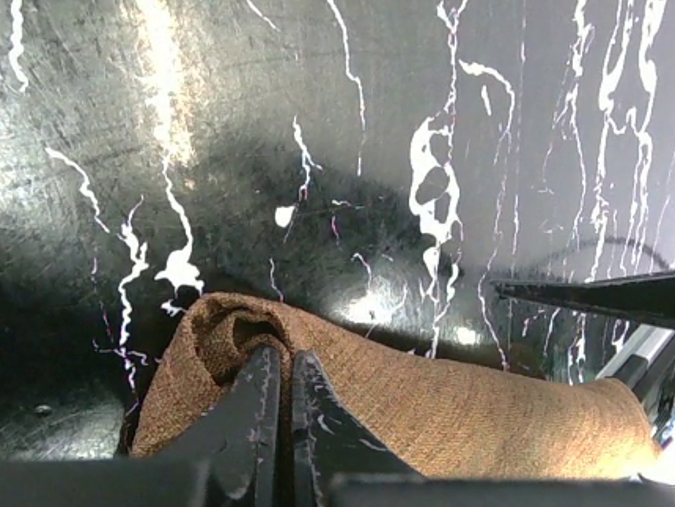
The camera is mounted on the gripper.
(1) Distance from the surface at x=523, y=429 to the surface at x=260, y=344?
A) 0.214 m
B) 0.104 m
Solution: B
(2) Tell me how far into the scene the surface at x=523, y=429 sits, measured from the camera.
A) 0.106 m
B) 0.200 m
C) 0.378 m
D) 0.056 m
Solution: B
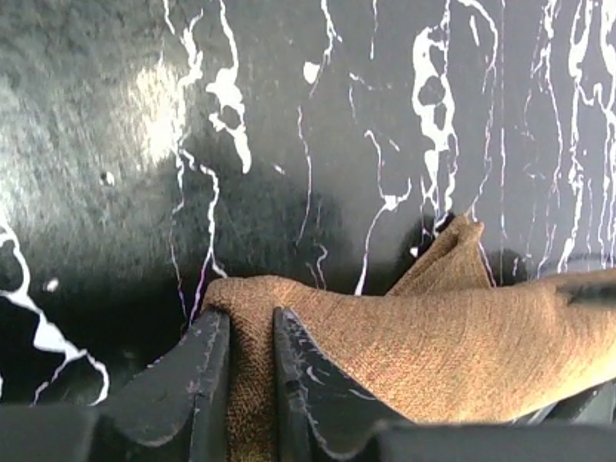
(3) Distance from the surface at x=176, y=216 to the surface at x=6, y=213?
A) 0.028 m
B) 0.041 m
Solution: B
(4) Tell me how far into the scene the surface at x=176, y=216 sits, measured from the camera.
A) 0.248 m
B) 0.045 m
C) 0.079 m
D) 0.140 m
Solution: D
